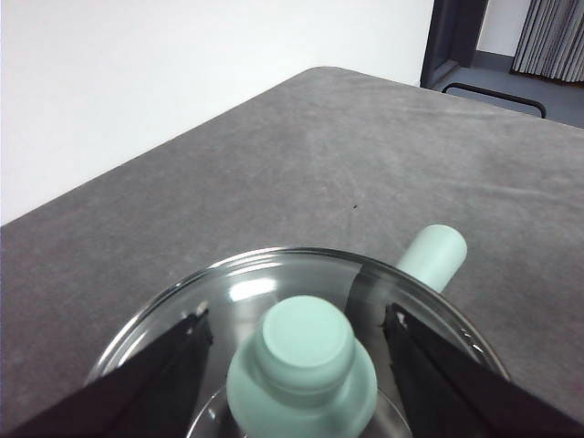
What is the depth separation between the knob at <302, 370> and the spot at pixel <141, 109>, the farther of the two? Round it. around 41 centimetres
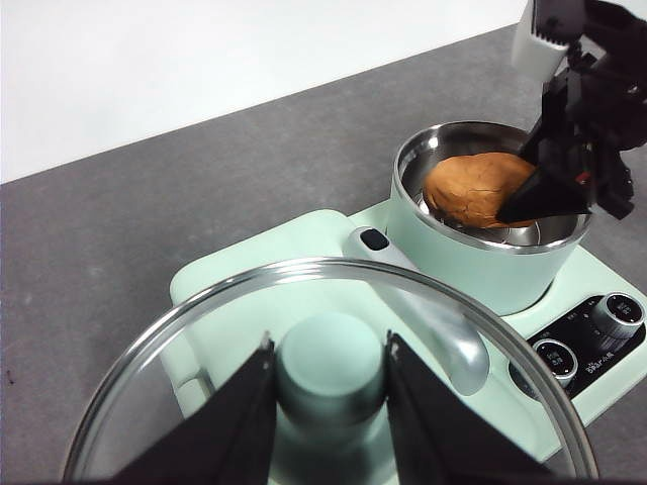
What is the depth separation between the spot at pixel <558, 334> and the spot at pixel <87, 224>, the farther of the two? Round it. around 16 centimetres
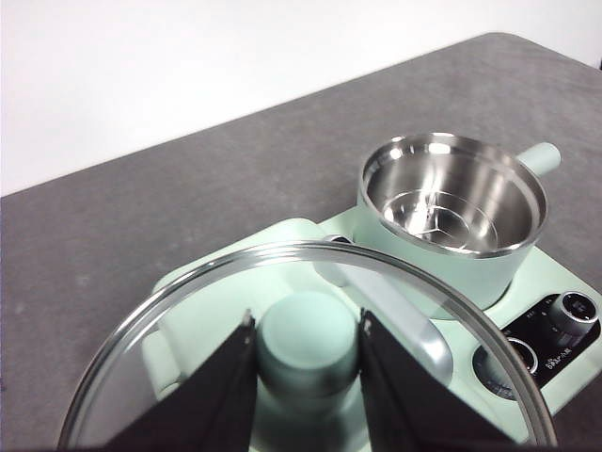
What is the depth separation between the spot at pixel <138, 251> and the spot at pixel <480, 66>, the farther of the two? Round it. around 33 centimetres
